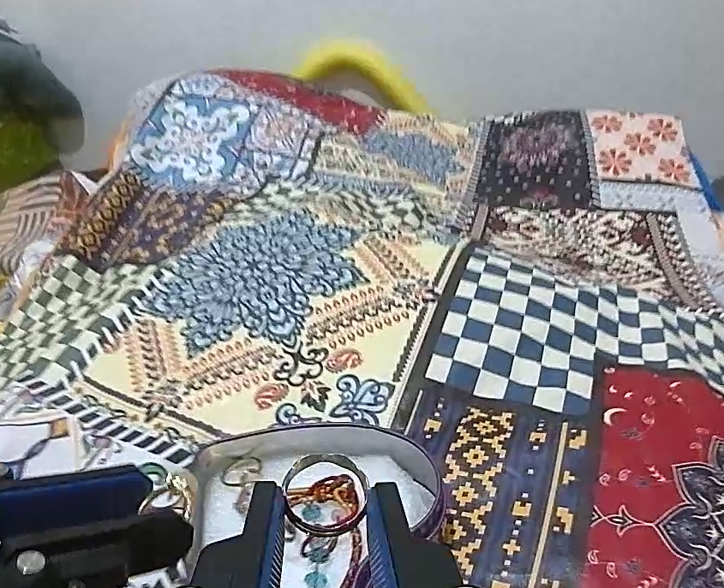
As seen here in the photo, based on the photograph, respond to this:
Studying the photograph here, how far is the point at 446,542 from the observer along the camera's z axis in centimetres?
18.6

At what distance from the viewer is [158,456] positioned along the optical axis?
0.226 m

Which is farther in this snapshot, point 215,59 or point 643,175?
point 215,59

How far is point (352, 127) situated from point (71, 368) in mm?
490

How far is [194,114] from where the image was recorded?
1.900 feet

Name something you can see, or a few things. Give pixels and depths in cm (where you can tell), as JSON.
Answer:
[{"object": "patchwork bedspread", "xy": [298, 282], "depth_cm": 30.0}, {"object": "silver ring", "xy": [323, 495]}]

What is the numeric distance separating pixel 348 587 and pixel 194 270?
227 millimetres

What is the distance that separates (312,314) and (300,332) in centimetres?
1.2

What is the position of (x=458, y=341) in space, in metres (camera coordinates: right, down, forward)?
(0.048, 0.023, 0.261)

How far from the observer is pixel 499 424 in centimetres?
22.7

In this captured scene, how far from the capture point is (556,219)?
520 millimetres

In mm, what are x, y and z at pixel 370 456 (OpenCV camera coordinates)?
(4, 62, 195)

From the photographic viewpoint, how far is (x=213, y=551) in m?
0.086

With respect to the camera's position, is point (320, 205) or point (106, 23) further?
point (106, 23)

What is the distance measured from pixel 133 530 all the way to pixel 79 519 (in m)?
0.026

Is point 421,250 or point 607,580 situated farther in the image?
point 421,250

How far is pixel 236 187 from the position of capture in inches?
20.76

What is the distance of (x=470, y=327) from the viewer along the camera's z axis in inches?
10.52
